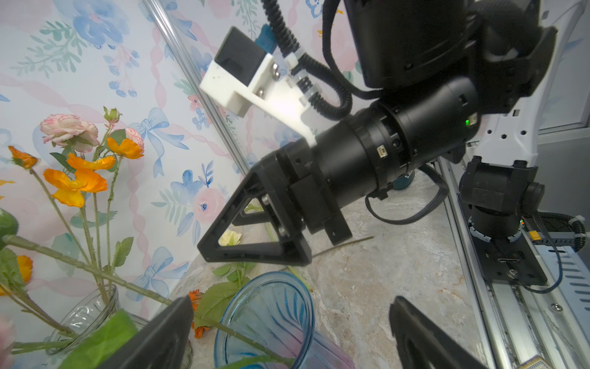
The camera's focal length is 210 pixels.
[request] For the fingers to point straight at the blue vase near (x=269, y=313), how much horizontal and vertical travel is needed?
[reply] 2.4 centimetres to the left, 13.2 centimetres down
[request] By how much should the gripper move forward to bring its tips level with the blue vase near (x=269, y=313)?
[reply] 8.4 centimetres
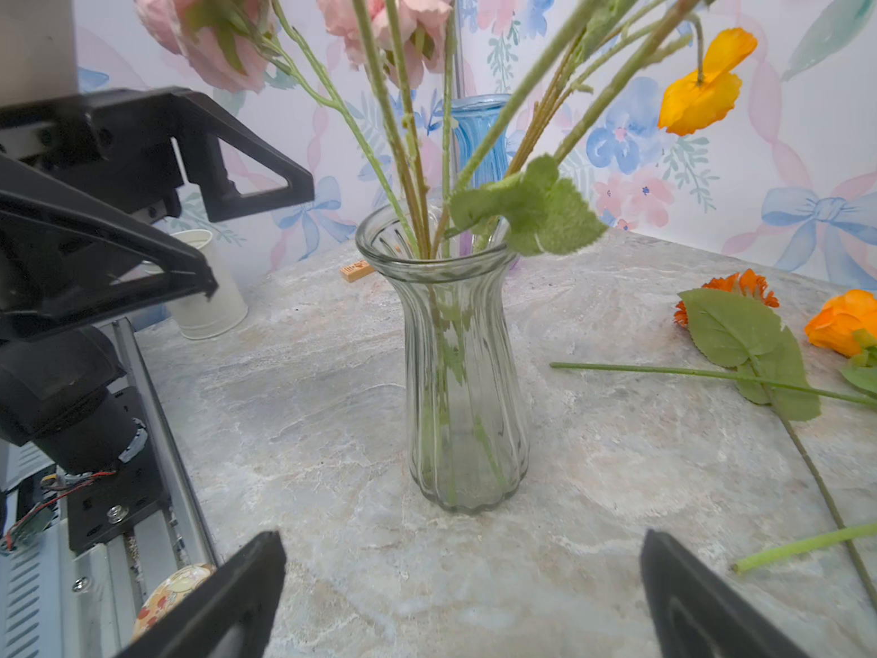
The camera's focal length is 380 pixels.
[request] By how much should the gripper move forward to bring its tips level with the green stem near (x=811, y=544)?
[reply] 12.0 centimetres
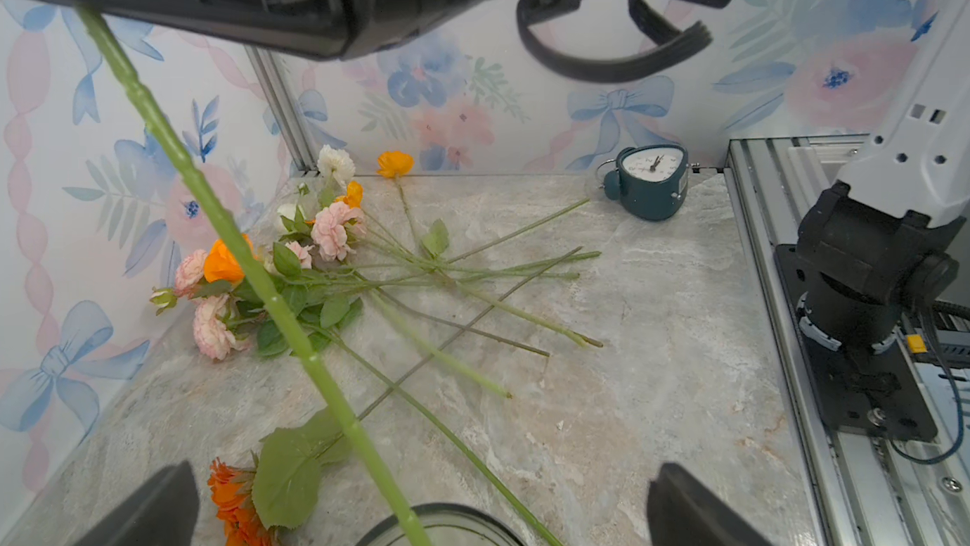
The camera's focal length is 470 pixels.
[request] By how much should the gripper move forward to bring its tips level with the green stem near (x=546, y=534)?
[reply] 16.3 centimetres
